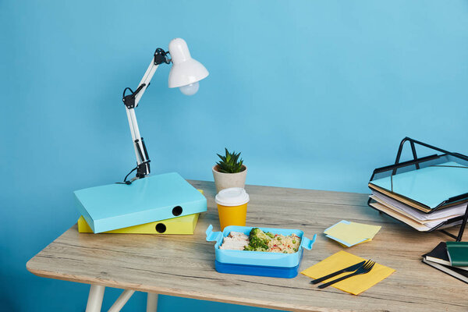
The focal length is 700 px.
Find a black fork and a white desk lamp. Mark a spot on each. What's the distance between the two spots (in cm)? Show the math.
Black fork: at (356, 273), depth ~ 158.7 cm
White desk lamp: at (178, 79), depth ~ 183.5 cm
Offset across the image ~ 62.9 cm
Depth offset = 183.5 - 158.7 = 24.8 cm
Total distance = sqrt(offset across the image**2 + depth offset**2) = sqrt(62.9**2 + 24.8**2) = 67.6 cm
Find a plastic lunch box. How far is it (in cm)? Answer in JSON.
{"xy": [257, 257], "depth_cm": 157.4}
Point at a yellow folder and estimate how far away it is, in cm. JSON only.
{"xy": [153, 227], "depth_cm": 180.3}
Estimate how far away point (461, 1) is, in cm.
199.8
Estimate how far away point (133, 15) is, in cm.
228.0
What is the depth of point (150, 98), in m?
2.338
